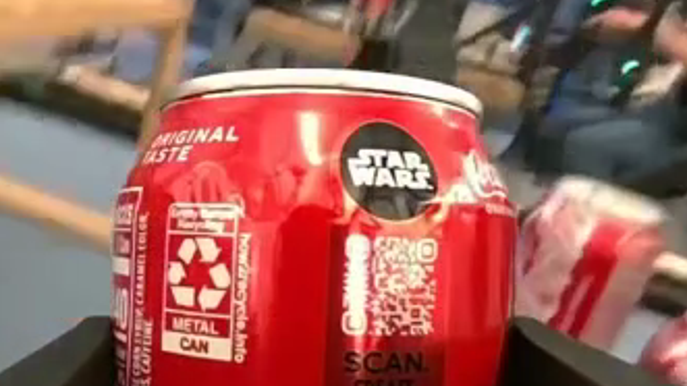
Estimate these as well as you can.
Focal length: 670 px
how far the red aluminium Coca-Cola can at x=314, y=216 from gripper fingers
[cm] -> About 3cm.
